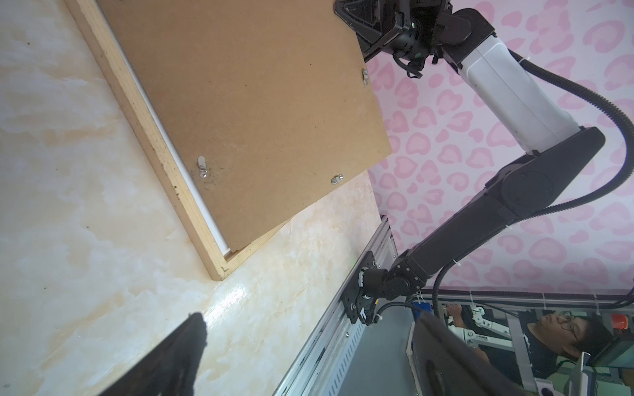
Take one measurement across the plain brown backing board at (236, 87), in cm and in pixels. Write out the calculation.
True size ≈ 28.6 cm
Opposite edges: (164, 127), (348, 27)
Size in the image = √((348 - 164)² + (127 - 27)²) = 209 px
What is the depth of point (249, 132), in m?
0.269
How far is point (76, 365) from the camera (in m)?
0.172
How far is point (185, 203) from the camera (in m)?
0.248
